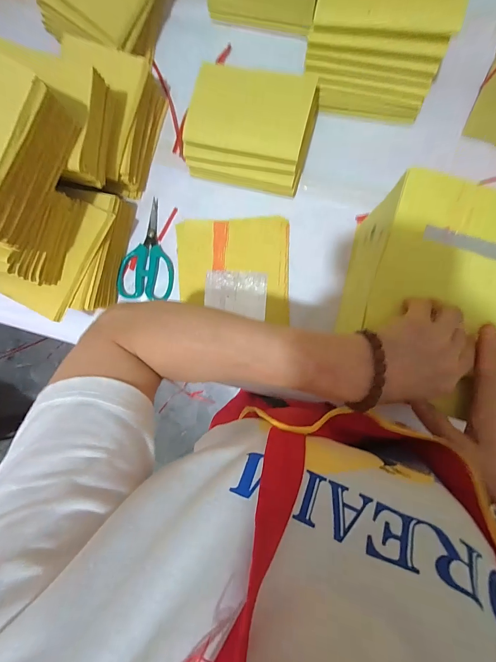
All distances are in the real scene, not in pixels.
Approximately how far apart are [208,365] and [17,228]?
0.272m

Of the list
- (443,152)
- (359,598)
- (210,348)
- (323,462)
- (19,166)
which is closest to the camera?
(359,598)

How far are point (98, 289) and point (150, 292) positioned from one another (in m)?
0.072

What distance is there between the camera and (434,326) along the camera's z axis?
25.8 centimetres

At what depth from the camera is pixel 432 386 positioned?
0.245 meters

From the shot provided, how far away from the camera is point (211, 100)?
0.422 m

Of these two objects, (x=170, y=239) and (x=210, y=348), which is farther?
(x=170, y=239)

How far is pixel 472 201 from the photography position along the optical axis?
0.311 m

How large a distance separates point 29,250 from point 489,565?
486 millimetres

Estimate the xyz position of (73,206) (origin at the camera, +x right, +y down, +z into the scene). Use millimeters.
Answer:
(-227, -163, 418)

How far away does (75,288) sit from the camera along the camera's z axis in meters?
0.428

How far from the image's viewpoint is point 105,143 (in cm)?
42.1

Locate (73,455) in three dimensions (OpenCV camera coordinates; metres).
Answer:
(-0.096, 0.068, 0.176)

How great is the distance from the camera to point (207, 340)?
23.5cm

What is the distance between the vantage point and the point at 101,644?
13.0 cm

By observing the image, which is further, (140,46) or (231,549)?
(140,46)

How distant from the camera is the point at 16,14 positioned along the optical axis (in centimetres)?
52.7

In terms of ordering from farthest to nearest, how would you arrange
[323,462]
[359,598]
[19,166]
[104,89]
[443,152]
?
[443,152], [104,89], [19,166], [323,462], [359,598]

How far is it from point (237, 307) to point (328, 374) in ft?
0.841

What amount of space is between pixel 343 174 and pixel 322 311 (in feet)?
0.677

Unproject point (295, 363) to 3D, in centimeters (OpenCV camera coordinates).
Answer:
(3.5, 2.4, 23.8)

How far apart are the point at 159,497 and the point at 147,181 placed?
0.469m
